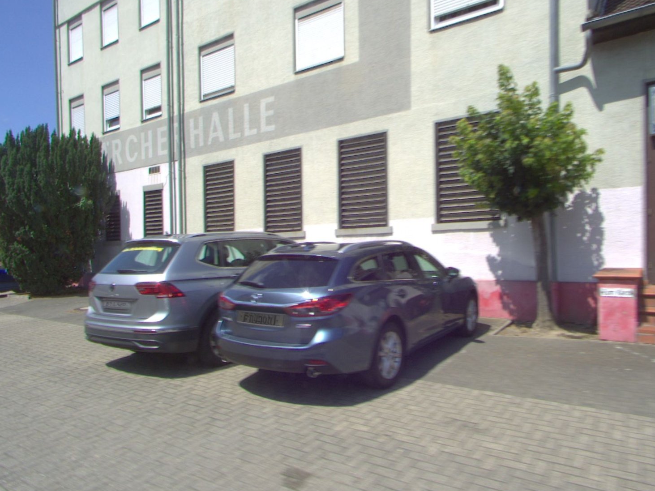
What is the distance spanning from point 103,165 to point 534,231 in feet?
46.8

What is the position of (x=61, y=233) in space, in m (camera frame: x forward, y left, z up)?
(14.34, 8.33, 0.35)

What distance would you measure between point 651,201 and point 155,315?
24.8 feet

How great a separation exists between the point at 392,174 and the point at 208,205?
6.18m

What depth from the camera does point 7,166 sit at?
13.5 metres

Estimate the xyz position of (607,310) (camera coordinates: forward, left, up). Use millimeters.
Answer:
(5801, -3844, -854)

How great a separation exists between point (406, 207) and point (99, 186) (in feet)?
36.2

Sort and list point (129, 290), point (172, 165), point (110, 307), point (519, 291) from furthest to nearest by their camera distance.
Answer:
point (172, 165) → point (519, 291) → point (110, 307) → point (129, 290)

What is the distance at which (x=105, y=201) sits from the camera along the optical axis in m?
15.3

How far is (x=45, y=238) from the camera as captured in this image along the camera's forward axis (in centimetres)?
1412

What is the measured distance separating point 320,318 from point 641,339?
457cm

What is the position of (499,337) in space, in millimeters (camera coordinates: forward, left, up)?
(6702, -2693, -1384)

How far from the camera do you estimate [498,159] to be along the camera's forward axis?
20.5 feet

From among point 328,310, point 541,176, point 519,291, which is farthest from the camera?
point 519,291

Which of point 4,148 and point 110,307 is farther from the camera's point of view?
point 4,148

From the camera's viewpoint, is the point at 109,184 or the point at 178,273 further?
the point at 109,184

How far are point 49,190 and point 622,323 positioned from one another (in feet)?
49.0

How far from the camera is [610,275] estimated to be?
5.84m

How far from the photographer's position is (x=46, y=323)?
9580mm

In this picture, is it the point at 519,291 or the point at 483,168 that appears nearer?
the point at 483,168

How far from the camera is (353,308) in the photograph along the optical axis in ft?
13.2

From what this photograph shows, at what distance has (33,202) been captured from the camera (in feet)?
44.5

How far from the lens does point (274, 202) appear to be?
1183 cm
